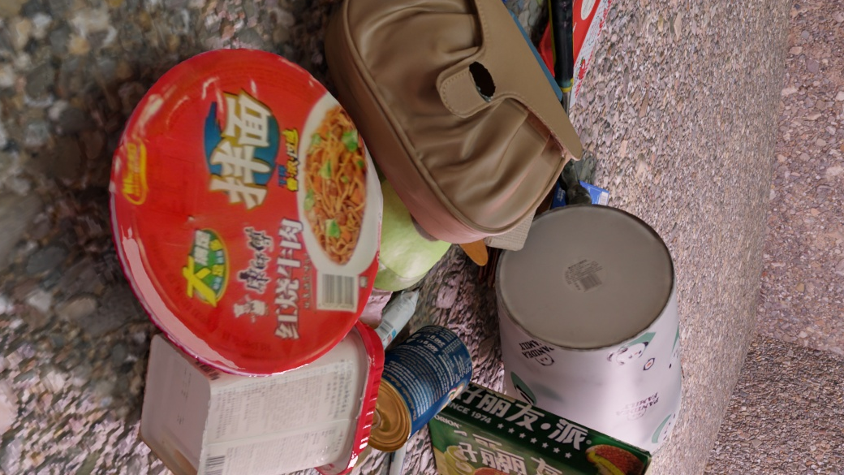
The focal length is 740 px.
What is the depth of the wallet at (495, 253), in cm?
86.2
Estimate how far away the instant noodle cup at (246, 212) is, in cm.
45.5
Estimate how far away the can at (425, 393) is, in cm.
69.6
